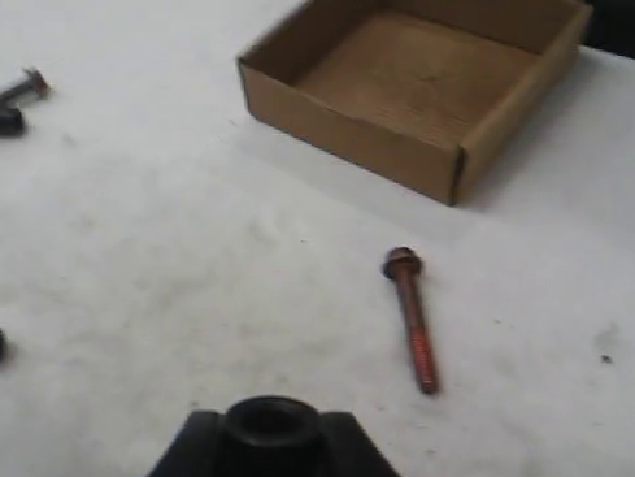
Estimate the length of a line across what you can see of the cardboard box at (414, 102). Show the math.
Physical span ≈ 17.3 cm
Edge pixels: (247, 102), (538, 102)
Span in the image = 538 - 247 = 291 px
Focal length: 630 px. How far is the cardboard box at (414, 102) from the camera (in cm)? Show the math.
Distance from the camera = focal length × physical span / span in the image = 630 × 17.3 / 291 = 37.5 cm
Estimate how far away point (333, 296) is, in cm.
32.2
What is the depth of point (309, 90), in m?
0.42
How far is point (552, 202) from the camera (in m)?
0.34
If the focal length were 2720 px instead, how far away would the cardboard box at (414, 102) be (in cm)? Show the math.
Distance from the camera = focal length × physical span / span in the image = 2720 × 17.3 / 291 = 161.7 cm
